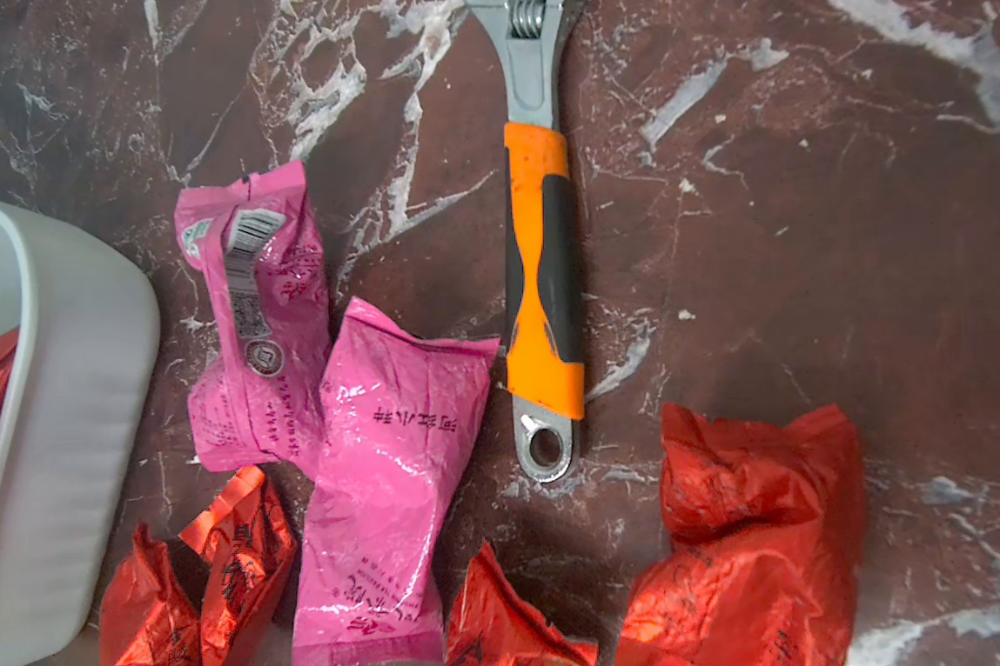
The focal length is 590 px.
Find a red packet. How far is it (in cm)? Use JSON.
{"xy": [740, 614], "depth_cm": 15.2}
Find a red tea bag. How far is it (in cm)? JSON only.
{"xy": [148, 617], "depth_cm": 27.0}
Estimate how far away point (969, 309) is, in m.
0.16
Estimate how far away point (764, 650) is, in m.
0.16
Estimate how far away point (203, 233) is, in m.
0.21
